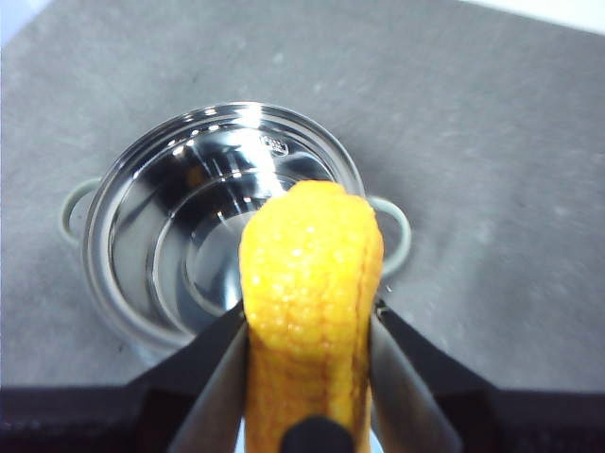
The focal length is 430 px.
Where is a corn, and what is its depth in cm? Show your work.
Location: (312, 244)
Edges: (247, 317), (369, 317)
Apparent span = 369 - 247 = 122 px
Real span ≈ 3.1 cm
Depth = focal length · real span / apparent span = 430 · 3.1 / 122 = 10.9 cm
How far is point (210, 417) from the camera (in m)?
0.088
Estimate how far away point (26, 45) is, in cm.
67.6
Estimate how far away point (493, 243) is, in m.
0.458
